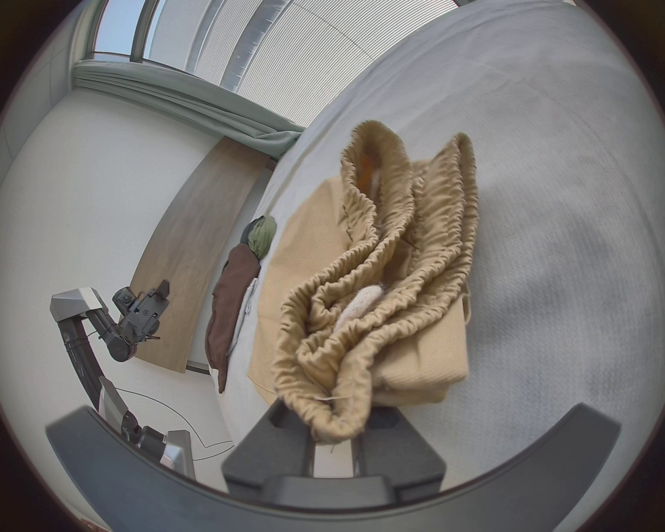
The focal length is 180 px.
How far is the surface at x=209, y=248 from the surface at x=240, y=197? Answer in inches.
In the real scene, the surface at x=209, y=248 and the surface at x=240, y=197 are separated by 15.4 inches, point to point.
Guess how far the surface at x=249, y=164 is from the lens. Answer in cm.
The camera is separated from the surface at x=249, y=164 by 110.2 centimetres.
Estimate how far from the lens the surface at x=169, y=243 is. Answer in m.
The range from the camera to the surface at x=169, y=243 is 0.731 metres.
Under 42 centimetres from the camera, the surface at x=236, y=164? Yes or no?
No
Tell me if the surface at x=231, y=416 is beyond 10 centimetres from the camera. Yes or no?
Yes
